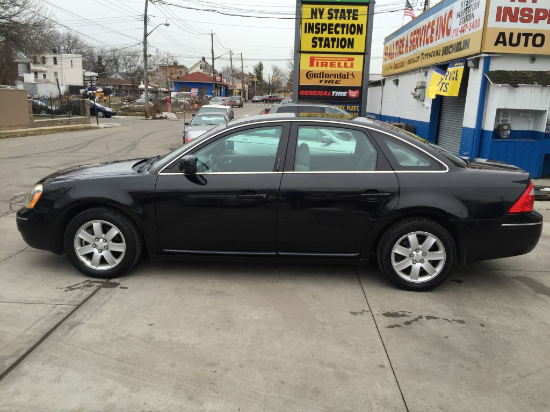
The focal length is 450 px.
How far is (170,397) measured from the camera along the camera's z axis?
2.82 metres

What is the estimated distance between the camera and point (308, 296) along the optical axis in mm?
4242

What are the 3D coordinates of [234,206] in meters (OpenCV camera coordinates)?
(-0.39, 0.00, 4.32)

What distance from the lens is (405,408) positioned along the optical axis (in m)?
2.76

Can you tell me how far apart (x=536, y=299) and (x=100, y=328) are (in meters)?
3.95

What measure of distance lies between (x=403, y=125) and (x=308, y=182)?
12.4 m

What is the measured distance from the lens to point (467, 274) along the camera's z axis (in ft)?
16.1

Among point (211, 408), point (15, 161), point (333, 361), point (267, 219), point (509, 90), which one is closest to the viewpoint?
point (211, 408)

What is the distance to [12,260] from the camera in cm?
502

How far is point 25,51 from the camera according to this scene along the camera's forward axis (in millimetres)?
25594

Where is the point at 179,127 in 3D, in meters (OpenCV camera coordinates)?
(-6.18, -5.10, 29.39)

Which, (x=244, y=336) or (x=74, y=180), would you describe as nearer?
(x=244, y=336)

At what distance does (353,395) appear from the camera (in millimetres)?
2877

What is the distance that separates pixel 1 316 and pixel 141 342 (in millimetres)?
1298

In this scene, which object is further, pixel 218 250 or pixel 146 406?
pixel 218 250

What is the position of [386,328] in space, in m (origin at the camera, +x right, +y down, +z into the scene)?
(0.91, 1.00, 3.70)

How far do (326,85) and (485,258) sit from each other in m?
10.9

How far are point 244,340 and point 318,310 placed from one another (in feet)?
2.66

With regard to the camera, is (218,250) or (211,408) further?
(218,250)

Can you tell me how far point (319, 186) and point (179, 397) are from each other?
2249mm

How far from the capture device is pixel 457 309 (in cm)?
407

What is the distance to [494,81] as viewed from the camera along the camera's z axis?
982cm

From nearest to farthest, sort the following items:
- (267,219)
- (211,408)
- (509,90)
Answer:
(211,408) → (267,219) → (509,90)
